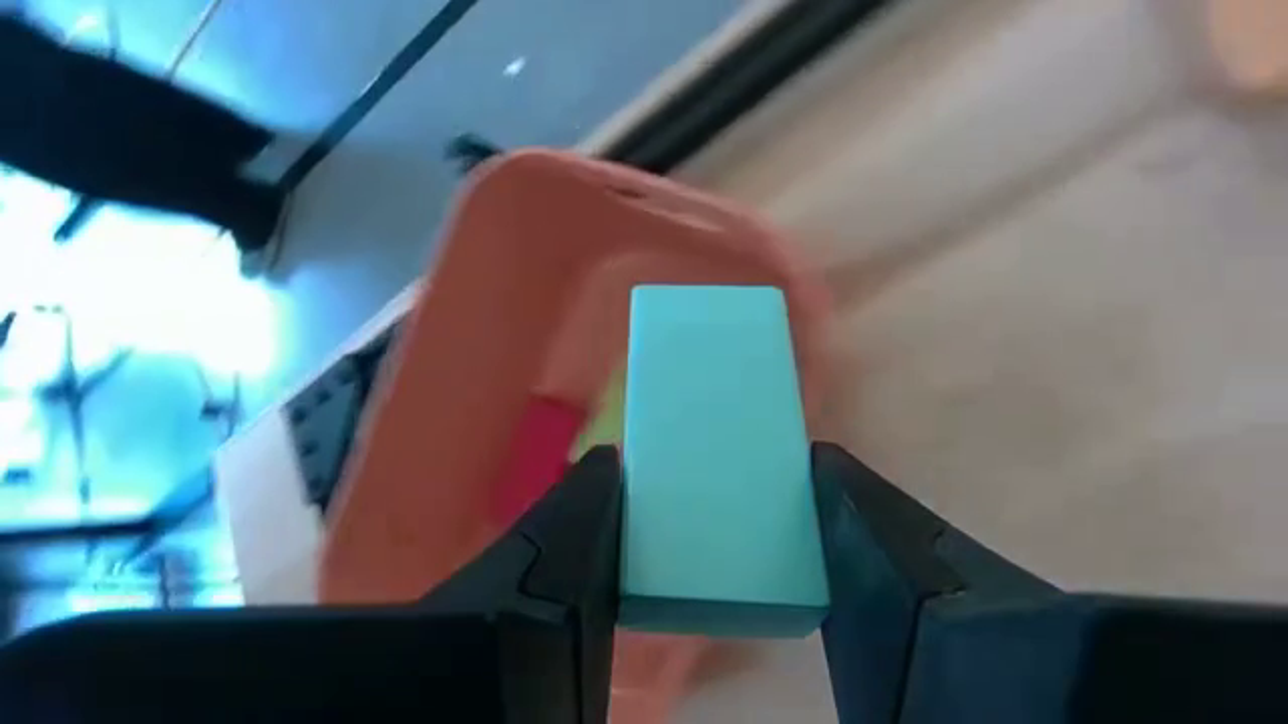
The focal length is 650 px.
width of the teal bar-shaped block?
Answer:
Approx. 2.8 cm
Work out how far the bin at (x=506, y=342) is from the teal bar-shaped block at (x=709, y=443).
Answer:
Approx. 19.5 cm
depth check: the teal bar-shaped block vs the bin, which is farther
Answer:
The bin
